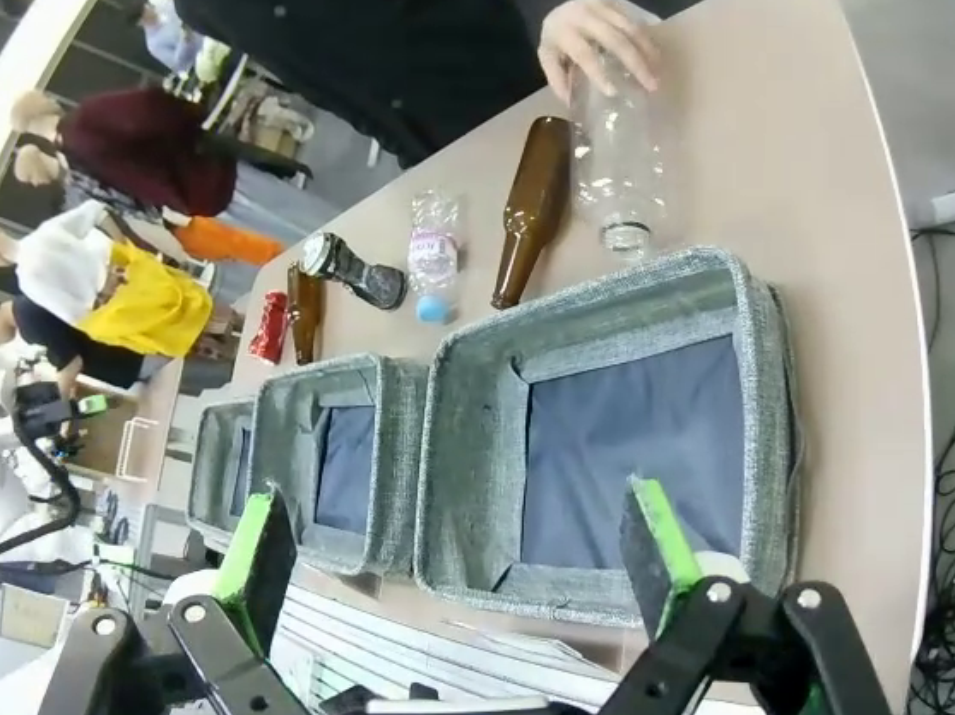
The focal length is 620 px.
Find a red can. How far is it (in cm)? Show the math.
Pixel: (269, 342)
Edge pixels: (263, 360), (280, 290)
Apparent span = √((280 - 263)² + (360 - 290)²) = 72 px
Actual span ≈ 12.7 cm
Distance from the camera = focal length · actual span / apparent span = 620 · 12.7 / 72 = 109.4 cm
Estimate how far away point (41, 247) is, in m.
2.143
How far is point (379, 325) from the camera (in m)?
0.817
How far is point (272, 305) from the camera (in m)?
1.072
